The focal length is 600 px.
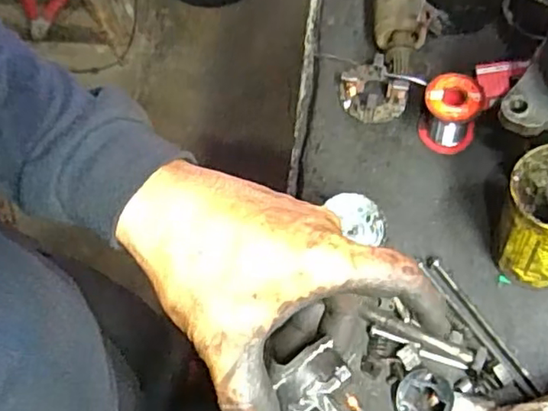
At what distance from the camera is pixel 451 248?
1.708 feet

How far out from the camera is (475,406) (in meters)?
0.435

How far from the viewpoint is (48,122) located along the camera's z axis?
0.932 ft

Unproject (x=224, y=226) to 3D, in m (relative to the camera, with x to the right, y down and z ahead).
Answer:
(-0.022, 0.011, 0.278)

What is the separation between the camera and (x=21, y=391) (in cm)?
28.2

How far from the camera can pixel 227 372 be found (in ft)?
0.900

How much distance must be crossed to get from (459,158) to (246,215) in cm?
33.6

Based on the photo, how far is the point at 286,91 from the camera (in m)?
1.648

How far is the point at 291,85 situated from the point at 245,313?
1.413m

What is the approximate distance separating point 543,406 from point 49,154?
33.9cm

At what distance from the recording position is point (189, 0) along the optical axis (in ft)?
5.272

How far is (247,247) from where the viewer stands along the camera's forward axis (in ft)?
0.903

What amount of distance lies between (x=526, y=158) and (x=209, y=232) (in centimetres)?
27.4

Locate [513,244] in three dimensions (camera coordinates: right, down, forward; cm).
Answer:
(18.8, 3.2, 45.1)

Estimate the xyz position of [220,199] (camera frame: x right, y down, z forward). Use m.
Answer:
(-0.024, -0.002, 0.285)

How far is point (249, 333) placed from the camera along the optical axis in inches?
10.79
